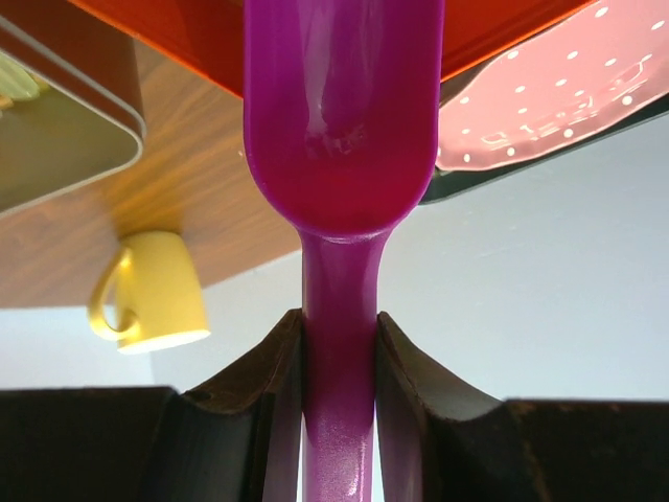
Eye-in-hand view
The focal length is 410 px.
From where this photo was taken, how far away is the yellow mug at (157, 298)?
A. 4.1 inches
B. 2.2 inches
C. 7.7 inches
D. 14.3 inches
D. 14.3 inches

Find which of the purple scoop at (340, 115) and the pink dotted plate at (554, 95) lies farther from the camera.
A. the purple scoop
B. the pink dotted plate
B. the pink dotted plate

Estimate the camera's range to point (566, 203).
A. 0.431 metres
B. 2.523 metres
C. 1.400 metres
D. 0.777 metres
A. 0.431 metres

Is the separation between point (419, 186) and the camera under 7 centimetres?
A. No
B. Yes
A. No

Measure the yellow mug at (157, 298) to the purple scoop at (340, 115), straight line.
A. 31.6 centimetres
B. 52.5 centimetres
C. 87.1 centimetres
A. 31.6 centimetres

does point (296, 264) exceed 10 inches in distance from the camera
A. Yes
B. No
A. Yes

